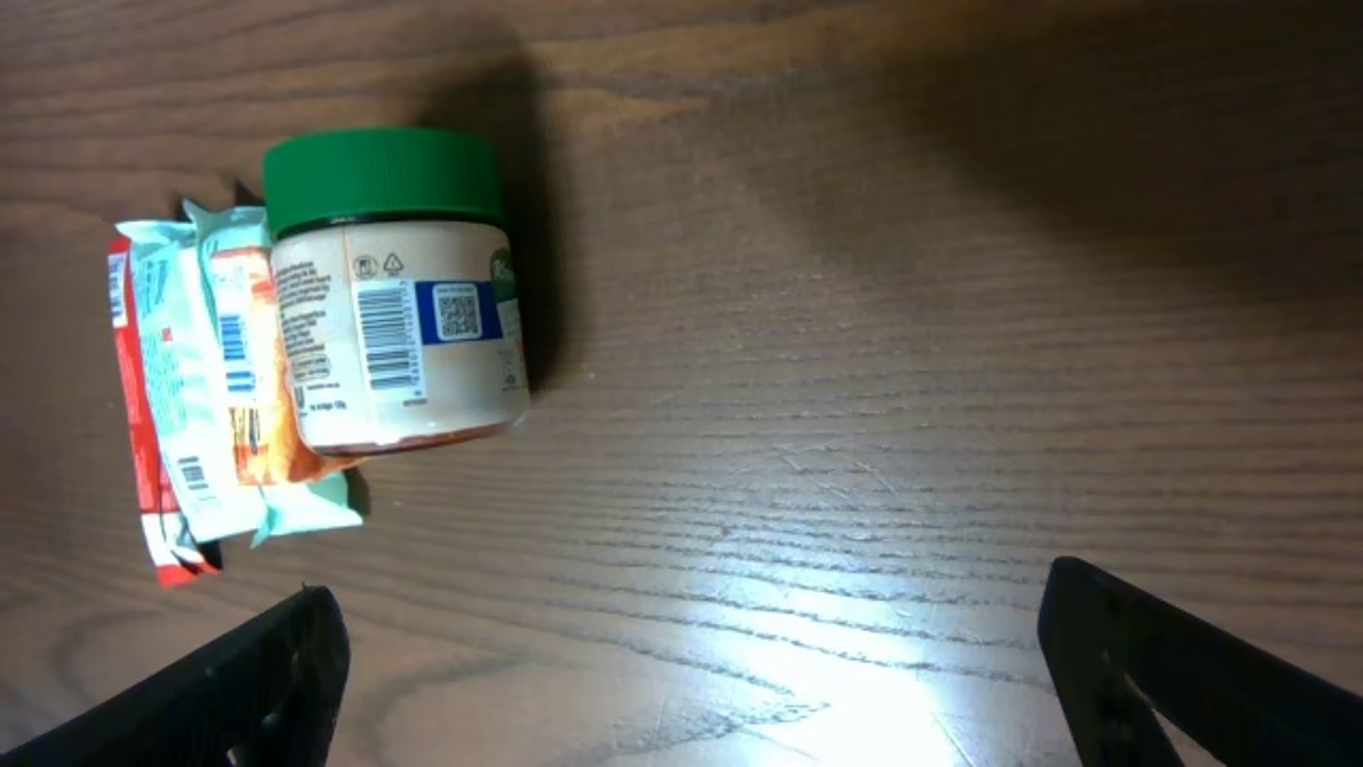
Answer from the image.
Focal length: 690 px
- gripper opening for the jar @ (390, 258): 6.2 centimetres
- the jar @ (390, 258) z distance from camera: 18.0 centimetres
